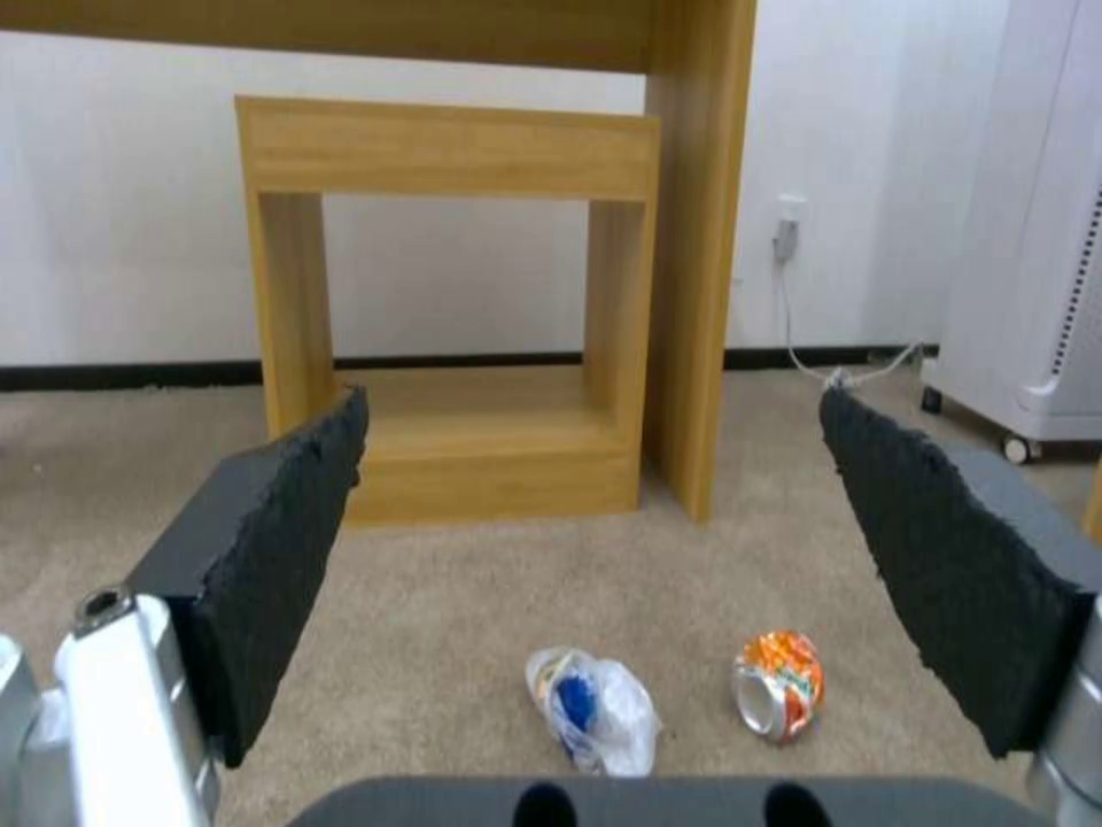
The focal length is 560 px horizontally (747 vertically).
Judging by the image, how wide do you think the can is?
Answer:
Probably around 10 cm.
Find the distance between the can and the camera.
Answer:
Looks like 57 cm.
